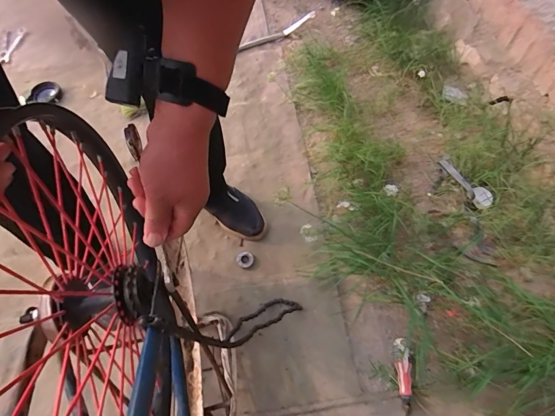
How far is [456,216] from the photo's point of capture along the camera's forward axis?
848 mm

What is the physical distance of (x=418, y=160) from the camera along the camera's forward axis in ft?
3.275

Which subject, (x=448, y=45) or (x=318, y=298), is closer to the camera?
(x=318, y=298)

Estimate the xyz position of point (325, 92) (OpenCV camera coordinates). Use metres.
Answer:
(0.147, -0.356, 1.061)

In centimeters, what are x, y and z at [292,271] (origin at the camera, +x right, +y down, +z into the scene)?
(3.7, 15.6, 84.4)

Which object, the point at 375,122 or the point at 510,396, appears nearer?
the point at 510,396

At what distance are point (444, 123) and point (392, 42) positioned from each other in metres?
0.360

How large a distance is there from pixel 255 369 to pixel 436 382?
1.233 ft

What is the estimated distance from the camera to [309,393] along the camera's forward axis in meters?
0.709

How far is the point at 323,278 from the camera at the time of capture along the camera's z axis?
820 millimetres

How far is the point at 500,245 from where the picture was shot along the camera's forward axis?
2.803 feet

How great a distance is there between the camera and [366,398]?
2.300ft

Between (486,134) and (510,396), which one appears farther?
(486,134)

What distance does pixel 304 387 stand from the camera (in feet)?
2.349

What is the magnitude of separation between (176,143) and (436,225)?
0.724 metres

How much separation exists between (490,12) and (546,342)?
0.899 meters

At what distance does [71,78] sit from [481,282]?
55.29 inches

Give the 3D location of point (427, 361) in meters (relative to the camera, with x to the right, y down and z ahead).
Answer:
(0.318, 0.324, 0.723)

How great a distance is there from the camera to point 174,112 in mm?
312

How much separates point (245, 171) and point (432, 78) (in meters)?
0.672

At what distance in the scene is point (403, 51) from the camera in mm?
1165

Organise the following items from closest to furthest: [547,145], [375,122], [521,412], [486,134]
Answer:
[521,412] → [547,145] → [486,134] → [375,122]

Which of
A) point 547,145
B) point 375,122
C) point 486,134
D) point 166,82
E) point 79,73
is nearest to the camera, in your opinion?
point 166,82
